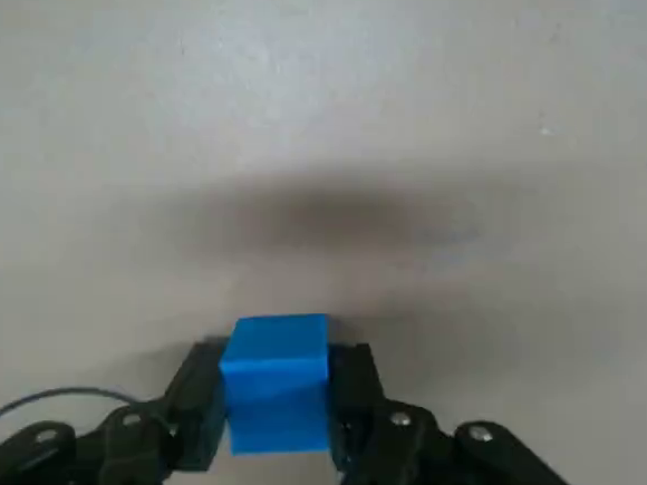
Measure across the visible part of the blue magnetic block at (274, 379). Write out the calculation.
Real span ≈ 4.7 cm
Endpoints: (272, 317), (278, 451)
Span in the image = √((278 − 272)² + (451 − 317)²) = 134 px
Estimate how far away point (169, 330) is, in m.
0.17
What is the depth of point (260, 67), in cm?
15.1
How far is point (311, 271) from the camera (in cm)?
16.5
